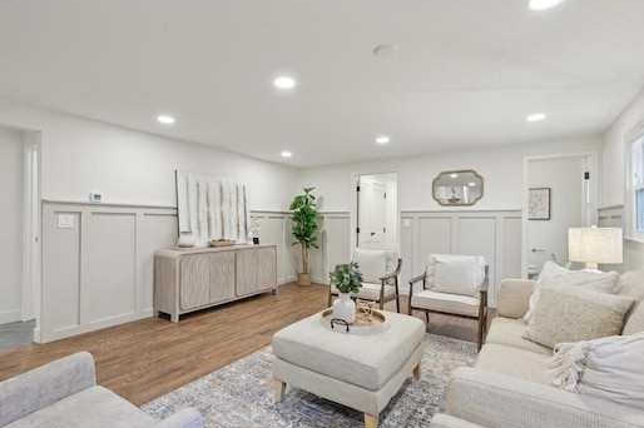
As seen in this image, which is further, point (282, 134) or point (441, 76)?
point (282, 134)

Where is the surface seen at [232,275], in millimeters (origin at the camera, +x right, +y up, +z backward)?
(-1280, -878, -4426)

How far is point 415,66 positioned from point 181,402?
278cm

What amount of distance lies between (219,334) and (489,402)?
281cm

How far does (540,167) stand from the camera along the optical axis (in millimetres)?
5693

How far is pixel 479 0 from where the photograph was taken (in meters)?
1.62

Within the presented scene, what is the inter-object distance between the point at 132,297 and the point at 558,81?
4.67 meters

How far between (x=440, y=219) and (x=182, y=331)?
13.1 ft

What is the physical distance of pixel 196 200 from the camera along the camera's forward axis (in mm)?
4427

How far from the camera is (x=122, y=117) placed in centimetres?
328

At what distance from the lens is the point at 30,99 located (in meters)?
2.75

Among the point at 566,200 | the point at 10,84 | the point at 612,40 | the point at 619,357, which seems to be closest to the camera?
the point at 619,357

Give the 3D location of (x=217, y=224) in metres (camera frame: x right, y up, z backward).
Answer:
(-1.58, -0.16, -4.69)

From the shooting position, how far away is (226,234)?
483cm

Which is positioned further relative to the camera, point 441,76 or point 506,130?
point 506,130

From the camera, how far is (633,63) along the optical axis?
2.29 metres

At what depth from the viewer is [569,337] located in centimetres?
184

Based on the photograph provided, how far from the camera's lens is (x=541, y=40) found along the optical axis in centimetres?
199

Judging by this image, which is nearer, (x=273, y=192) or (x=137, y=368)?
(x=137, y=368)

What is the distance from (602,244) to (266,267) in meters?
3.93

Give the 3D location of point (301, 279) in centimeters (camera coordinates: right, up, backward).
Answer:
(-41, -125, -601)

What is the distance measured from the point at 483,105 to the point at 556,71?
0.70 m

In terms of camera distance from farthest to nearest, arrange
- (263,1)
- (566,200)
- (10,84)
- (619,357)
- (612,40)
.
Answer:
1. (566,200)
2. (10,84)
3. (612,40)
4. (263,1)
5. (619,357)
